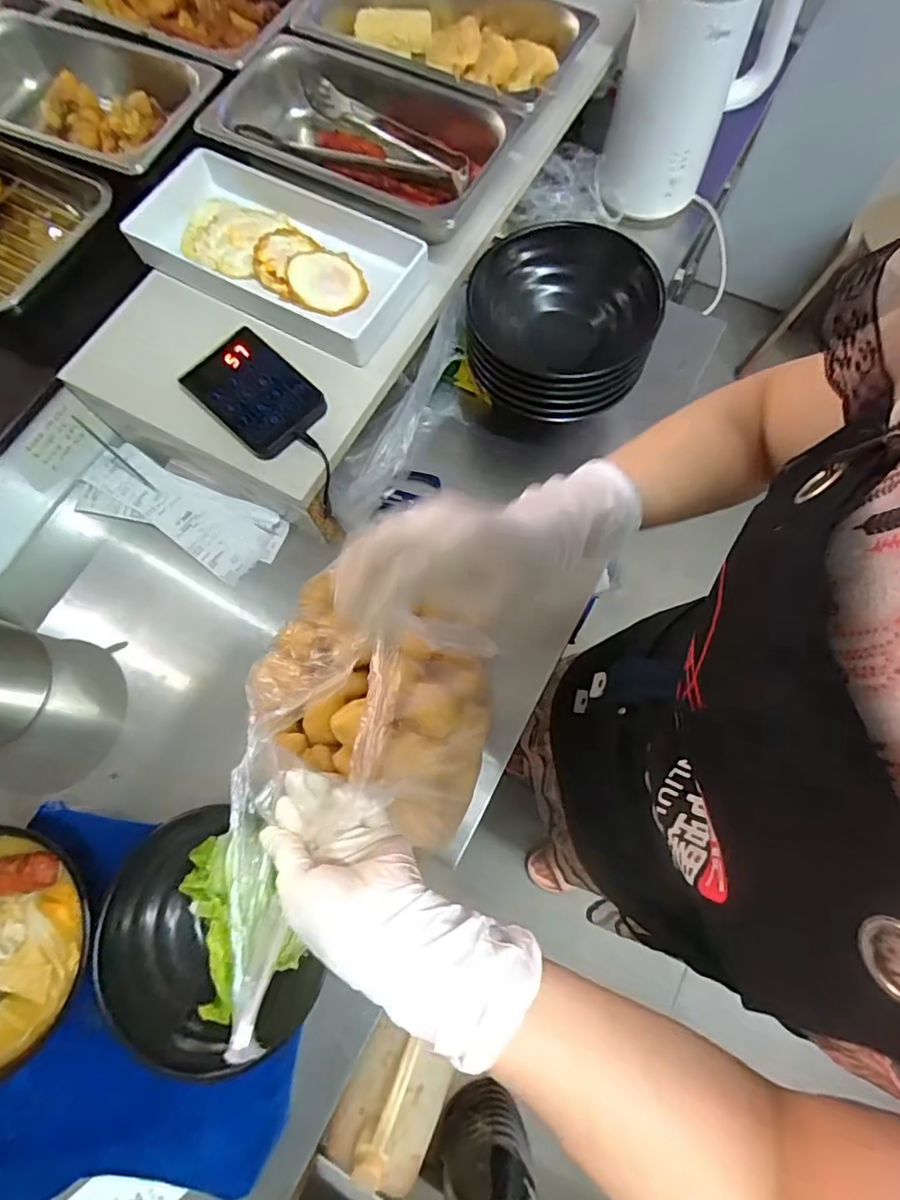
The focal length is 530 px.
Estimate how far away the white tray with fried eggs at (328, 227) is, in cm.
56.7
